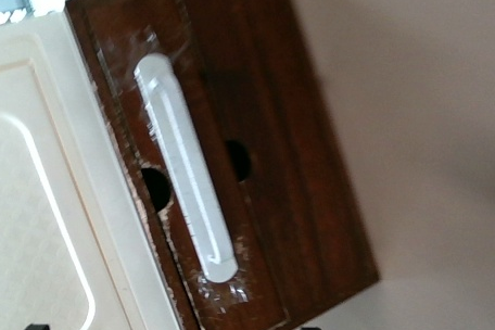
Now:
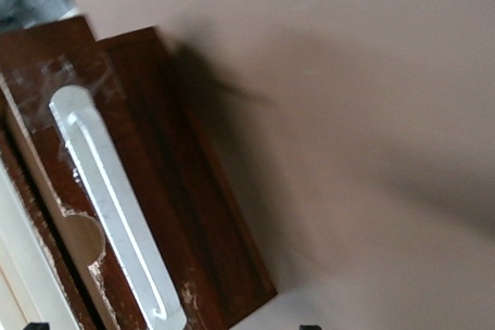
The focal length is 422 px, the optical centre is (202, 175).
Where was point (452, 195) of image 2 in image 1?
out of view
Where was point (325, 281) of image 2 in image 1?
[460, 274]
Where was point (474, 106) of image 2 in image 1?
out of view
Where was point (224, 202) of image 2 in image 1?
[334, 169]
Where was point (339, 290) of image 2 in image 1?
[481, 287]
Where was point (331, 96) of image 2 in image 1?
out of view
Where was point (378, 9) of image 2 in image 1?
out of view
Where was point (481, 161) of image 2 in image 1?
out of view
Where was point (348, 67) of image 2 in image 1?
out of view
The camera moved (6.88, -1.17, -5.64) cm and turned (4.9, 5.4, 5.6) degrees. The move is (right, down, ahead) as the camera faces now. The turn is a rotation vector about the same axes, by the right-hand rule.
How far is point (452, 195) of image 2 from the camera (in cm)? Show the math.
Same point in image 1: out of view, so can't triangulate
Depth by eye ~ 25.6 cm
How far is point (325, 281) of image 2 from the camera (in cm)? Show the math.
Same point in image 1: (460, 274)
Lens distortion: small
With the camera's turn undone = (460, 274) rotated by (-4.9, -5.4, -5.6) degrees = (423, 283)
Disparity in x = 423 - 325 = 98 px
Pixels from centre = 423 - 202 = 221 px
Depth = (focal length * move right - pixels from centre * move ahead) / disparity = (422 * 6.88 - 221 * (-5.64)) / 98 = (2903.36 - (-1246.44)) / 98 = 4149.8 / 98 = 42.3 cm
